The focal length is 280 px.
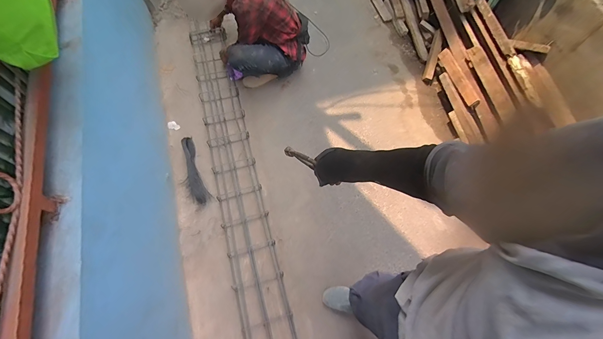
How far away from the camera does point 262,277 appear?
1351 mm

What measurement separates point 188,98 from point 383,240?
139.7 centimetres

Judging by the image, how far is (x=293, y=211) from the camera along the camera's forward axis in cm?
148.7

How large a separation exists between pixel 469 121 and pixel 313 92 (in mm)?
906

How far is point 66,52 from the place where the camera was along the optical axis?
0.92 m

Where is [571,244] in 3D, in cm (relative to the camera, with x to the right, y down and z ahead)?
(16.8, 4.7, 17.5)

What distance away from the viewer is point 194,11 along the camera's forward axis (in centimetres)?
188.7

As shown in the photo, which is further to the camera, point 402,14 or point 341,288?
point 402,14

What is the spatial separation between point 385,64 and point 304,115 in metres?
0.70

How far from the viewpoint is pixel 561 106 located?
132.0cm

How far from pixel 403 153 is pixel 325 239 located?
3.402ft

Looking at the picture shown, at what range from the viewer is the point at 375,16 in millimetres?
2082

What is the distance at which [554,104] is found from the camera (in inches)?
52.51

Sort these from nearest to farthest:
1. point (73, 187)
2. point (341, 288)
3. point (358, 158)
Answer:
point (358, 158), point (73, 187), point (341, 288)

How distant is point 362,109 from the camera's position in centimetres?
175.1

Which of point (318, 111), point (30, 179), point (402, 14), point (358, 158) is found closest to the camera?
point (358, 158)

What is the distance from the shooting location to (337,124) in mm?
1668

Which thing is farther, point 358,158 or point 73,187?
point 73,187

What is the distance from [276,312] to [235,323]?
0.19 m

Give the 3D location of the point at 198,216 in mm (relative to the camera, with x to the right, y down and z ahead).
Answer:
(-528, 240, 1434)

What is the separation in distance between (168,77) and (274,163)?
2.910 ft

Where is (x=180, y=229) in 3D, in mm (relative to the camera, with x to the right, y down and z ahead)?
(-608, 303, 1405)
